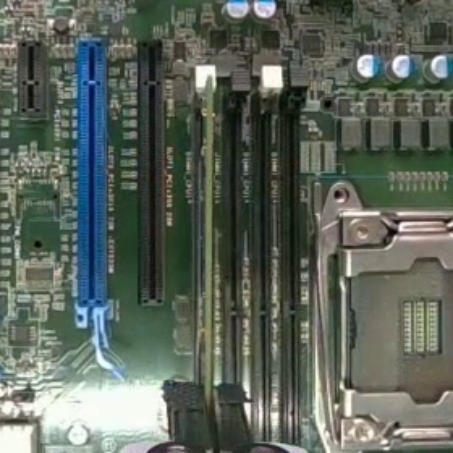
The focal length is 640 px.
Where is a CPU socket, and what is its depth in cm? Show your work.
Location: (426, 361)
Endpoints: (427, 446), (429, 210)
Apparent span = √((429 − 427)² + (446 − 210)²) = 236 px
True span ≈ 8.3 cm
Distance from the camera = focal length × true span ÷ apparent span = 640 × 8.3 ÷ 236 = 22.5 cm
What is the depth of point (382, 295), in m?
0.224
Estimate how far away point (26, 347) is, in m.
0.223
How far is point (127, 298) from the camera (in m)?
0.225
